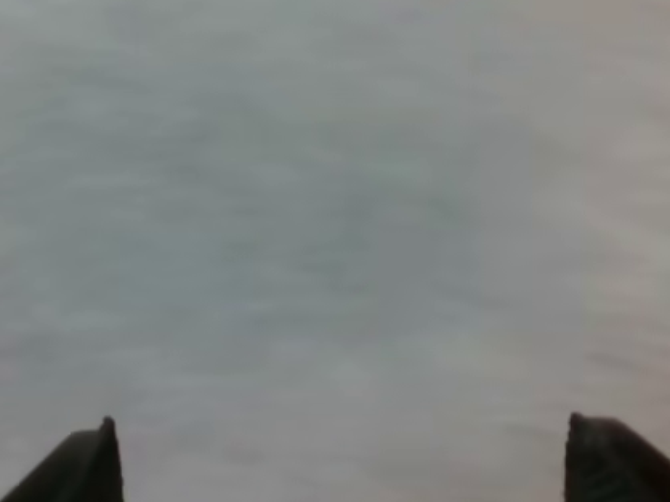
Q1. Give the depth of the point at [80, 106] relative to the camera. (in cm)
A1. Depth: 43.1 cm.

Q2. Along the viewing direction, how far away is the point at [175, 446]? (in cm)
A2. The point at [175, 446] sits about 35.3 cm away.

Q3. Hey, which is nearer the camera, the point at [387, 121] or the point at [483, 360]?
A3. The point at [483, 360] is the nearer one.

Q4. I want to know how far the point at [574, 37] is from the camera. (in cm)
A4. It's about 44.2 cm away.

